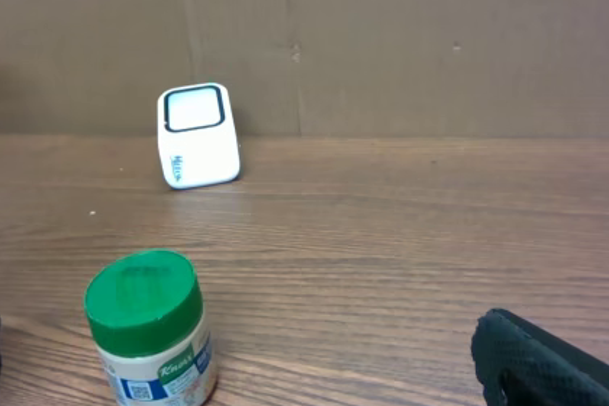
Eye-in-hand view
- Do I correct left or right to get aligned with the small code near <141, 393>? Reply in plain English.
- The small code near <141, 393> is positioned to the gripper's left.
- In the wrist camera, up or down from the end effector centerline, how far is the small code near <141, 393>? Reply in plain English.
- The end-effector-frame vertical offset from the gripper line to the small code near <141, 393> comes out to 0.155 m down.
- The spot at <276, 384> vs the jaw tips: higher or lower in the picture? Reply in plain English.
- In the picture, the spot at <276, 384> appears lower than the jaw tips.
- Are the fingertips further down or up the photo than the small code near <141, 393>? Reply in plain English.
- The fingertips are further up in the photo.
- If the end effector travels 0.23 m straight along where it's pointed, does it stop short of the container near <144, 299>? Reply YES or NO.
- NO
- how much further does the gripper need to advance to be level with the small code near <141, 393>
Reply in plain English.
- The axial distance from the jaws to the small code near <141, 393> is 0.109 m.
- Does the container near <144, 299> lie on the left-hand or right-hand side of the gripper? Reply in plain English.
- To reach the container near <144, 299>, the hand has to go left.
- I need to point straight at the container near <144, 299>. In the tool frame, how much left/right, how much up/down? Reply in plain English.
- In the gripper frame, pointing the fingers straight at the container near <144, 299> calls for a shift of 0.060 m left and 0.109 m down.
